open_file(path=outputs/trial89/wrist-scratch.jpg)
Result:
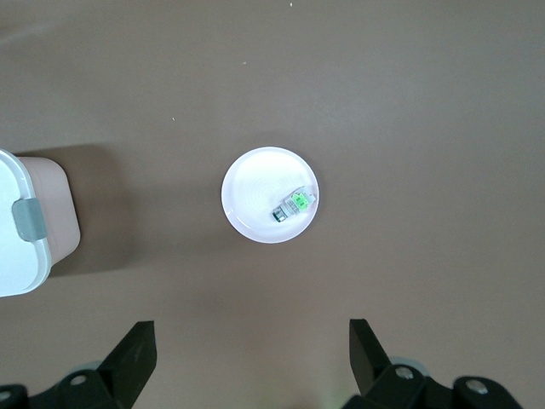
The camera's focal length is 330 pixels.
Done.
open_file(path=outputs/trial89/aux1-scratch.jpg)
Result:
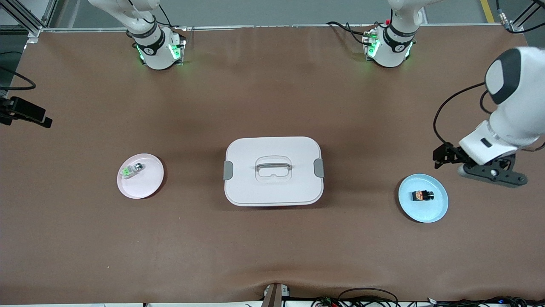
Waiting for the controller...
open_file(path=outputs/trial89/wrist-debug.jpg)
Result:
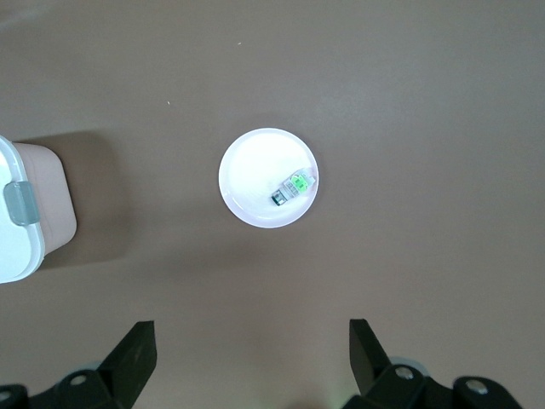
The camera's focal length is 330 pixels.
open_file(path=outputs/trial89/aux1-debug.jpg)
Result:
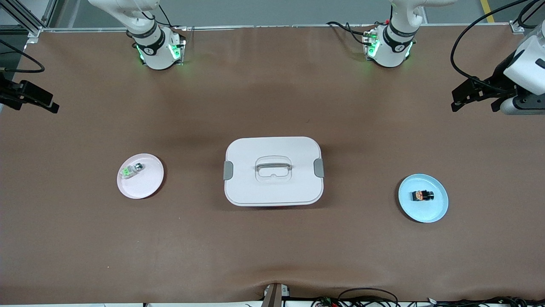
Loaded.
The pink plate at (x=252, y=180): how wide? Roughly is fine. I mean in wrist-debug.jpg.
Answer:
To fit around the pink plate at (x=252, y=180), the fingers should spread 18 cm.
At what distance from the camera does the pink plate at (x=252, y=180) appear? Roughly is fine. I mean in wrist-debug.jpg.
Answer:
From the lens, the pink plate at (x=252, y=180) is about 62 cm away.
